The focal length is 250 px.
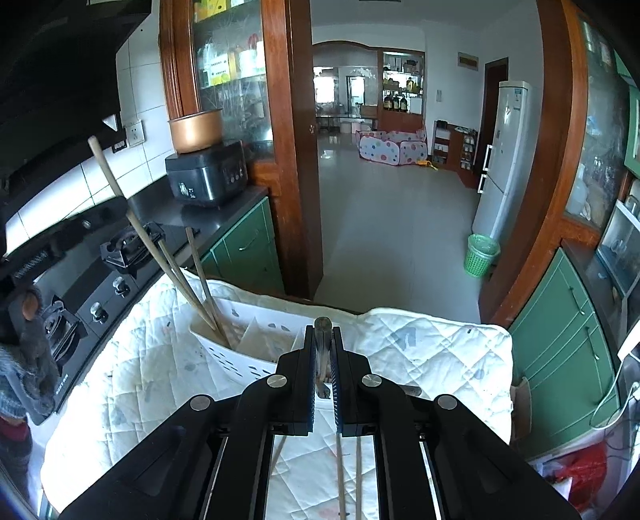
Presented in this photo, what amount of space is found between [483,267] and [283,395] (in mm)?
1892

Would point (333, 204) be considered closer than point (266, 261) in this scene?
No

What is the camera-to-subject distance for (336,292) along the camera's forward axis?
1.58m

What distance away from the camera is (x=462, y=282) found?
1.58 m

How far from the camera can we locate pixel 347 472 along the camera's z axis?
0.805 feet

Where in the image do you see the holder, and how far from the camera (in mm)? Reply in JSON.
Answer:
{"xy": [236, 356], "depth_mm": 253}

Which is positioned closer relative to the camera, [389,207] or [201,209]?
[201,209]

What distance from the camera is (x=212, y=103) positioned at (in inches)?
33.87

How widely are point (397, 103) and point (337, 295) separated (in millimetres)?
4049

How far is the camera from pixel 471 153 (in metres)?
3.07

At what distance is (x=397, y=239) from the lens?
6.512 ft

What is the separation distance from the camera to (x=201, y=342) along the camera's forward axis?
27.4 centimetres

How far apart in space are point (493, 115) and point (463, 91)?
24.68 inches

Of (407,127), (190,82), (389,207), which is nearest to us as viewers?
(190,82)

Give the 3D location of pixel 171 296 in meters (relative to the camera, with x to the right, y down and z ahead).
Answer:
(-0.343, 0.055, 0.497)

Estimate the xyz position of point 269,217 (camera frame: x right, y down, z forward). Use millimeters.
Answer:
(-217, -240, 1050)

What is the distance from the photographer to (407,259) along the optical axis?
5.899 ft

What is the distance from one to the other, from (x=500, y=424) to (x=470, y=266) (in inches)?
64.38
